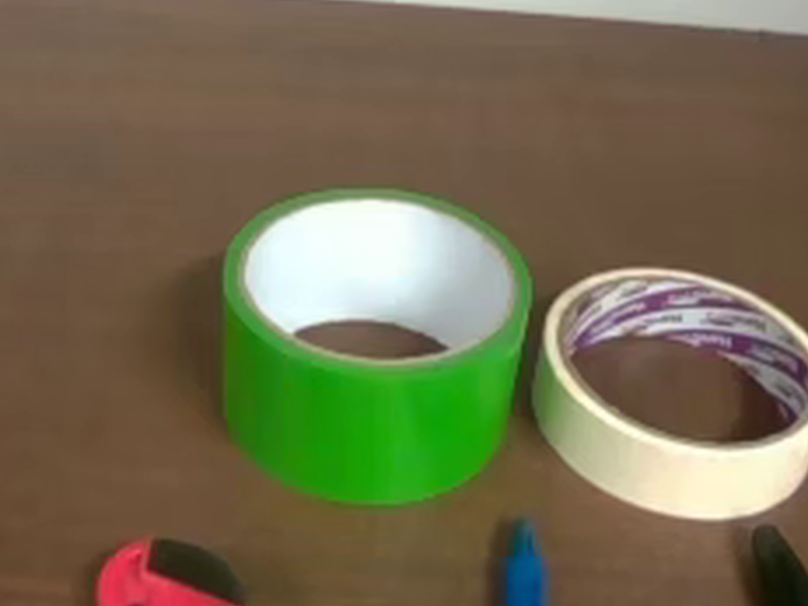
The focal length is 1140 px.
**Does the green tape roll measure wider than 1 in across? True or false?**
True

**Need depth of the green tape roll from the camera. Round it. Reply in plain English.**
Looking through the camera, the green tape roll is about 12 in away.

